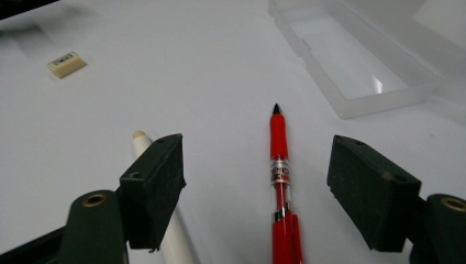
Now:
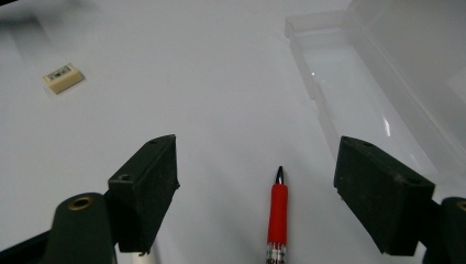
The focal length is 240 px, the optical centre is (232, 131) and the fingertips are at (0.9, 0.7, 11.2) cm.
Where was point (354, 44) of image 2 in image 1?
[332, 13]
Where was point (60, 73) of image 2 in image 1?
[64, 59]
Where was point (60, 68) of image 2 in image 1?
[64, 56]
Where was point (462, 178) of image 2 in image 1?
[438, 95]
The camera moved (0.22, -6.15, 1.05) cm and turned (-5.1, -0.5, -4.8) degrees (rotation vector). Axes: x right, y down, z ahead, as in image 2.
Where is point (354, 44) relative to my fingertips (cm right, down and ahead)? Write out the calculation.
Match in image 1: (332, 13)
Lens distortion: small
Corrected for the turn = (332, 13) rotated by (5.1, 0.5, 4.8) degrees = (350, -6)
Shift in y = -6 - 44 = -50 px
Pixels from centre = -6 - 131 = -137 px
Depth = (focal length * move down - pixels from centre * move ahead) / shift = (240 * (-6.15) - (-137) * 1.05) / (-50) = (-1476 - (-143.85)) / (-50) = -1332.15 / (-50) = 26.6 cm
Right of the camera = (x - centre x) * depth / focal length = (354 - 232) * 26.6 / 240 = 13.5 cm
Down from the camera = (y - centre y) * depth / focal length = (44 - 131) * 26.6 / 240 = -9.6 cm
From the fingertips = (right, down, depth) - fingertips = (13.5, -9.6, 26.6) - (0.9, 0.7, 11.2) = (12.6, -10.3, 15.4) cm
If I closed now, would that point be between the fingertips? no
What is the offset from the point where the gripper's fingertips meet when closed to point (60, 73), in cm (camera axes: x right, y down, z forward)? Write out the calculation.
Match in image 1: (64, 59)
Lens distortion: small
Corrected for the turn = (64, 59) rotated by (5.1, 0.5, 4.8) degrees = (69, 21)
Shift in y = 21 - 73 = -52 px
Pixels from centre = 21 - 131 = -110 px
Depth = (focal length * move down - pixels from centre * move ahead) / shift = (240 * (-6.15) - (-110) * 1.05) / (-52) = (-1476 - (-115.5)) / (-52) = -1360.5 / (-52) = 26.2 cm
Right of the camera ~ -19.0 cm
Down from the camera ~ -6.5 cm
From the fingertips = (right, down, depth) - fingertips = (-19.0, -6.5, 26.2) - (0.9, 0.7, 11.2) = (-19.9, -7.2, 15.0) cm
If I closed now, would that point be between the fingertips? no
